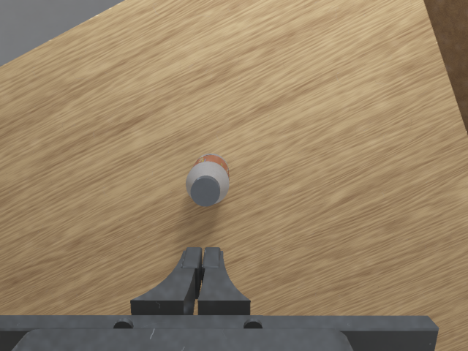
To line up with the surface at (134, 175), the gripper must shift left.
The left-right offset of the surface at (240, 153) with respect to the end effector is 1.1 in to the right.
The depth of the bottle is 12.6 in.
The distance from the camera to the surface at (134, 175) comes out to 17.2 in.
